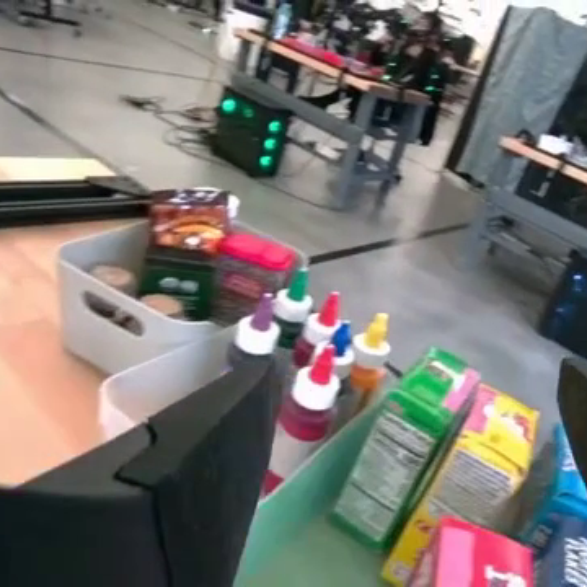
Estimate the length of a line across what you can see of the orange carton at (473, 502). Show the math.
Real size ≈ 3.8 cm
Endpoints: (434, 481), (497, 515)
Size in pixels = √((497 − 434)² + (515 − 481)²) = 72 px
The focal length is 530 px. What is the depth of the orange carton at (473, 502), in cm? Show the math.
Distance = focal length × real size / size in pixels = 530 × 3.8 / 72 = 28.0 cm
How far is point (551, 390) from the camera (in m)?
2.347
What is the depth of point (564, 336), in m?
2.760
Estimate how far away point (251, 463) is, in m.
0.090
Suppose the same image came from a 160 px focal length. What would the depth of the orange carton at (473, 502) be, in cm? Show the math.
Distance = focal length × real size / size in pixels = 160 × 3.8 / 72 = 8.4 cm
